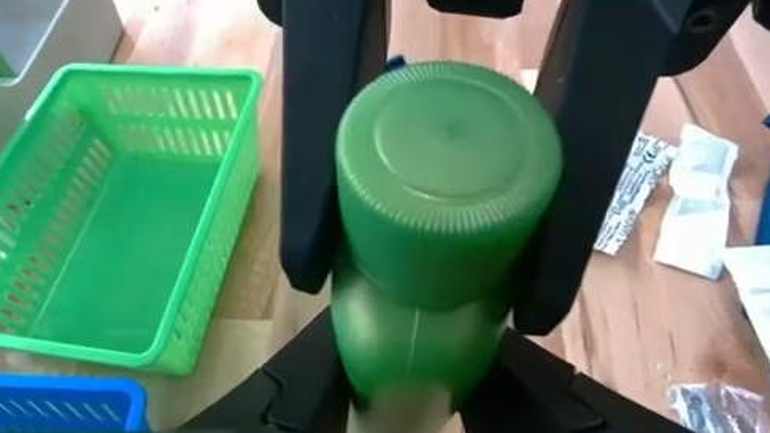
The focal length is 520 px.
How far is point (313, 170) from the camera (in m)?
0.060
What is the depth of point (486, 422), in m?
0.085
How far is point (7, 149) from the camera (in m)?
0.239
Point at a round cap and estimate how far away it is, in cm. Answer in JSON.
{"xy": [450, 145], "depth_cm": 4.8}
